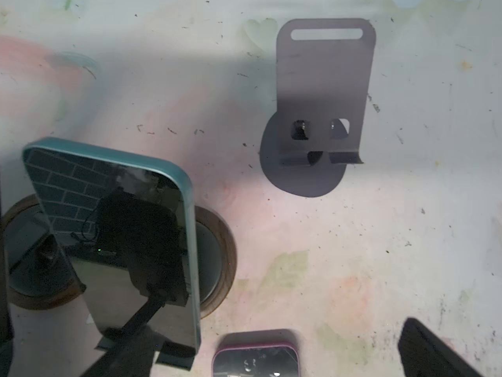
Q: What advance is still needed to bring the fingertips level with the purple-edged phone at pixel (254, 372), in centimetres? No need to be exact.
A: 7
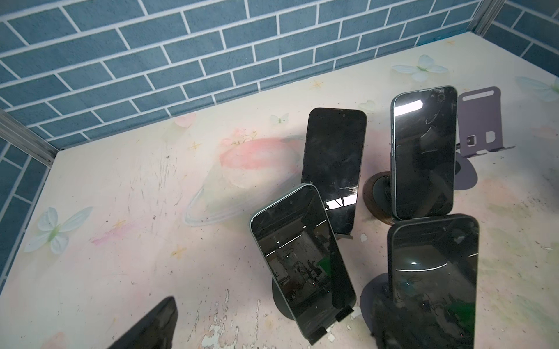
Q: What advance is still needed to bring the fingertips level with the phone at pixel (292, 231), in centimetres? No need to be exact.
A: 8
